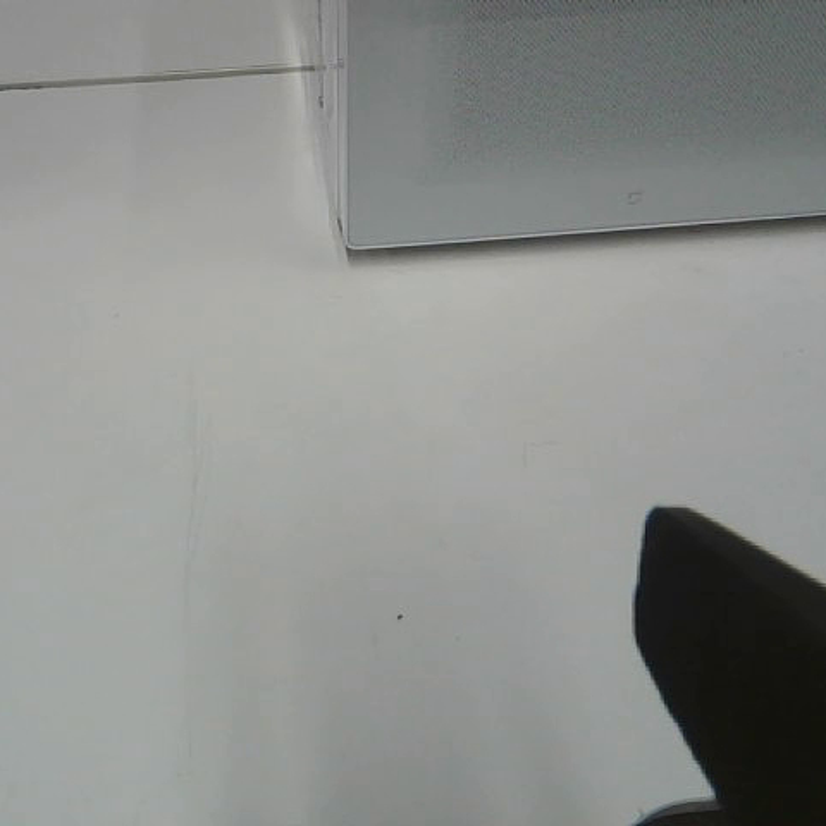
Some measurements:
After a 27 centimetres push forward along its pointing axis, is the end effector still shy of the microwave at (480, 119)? Yes.
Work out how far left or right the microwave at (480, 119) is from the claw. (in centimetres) Around 9.7 centimetres to the right.
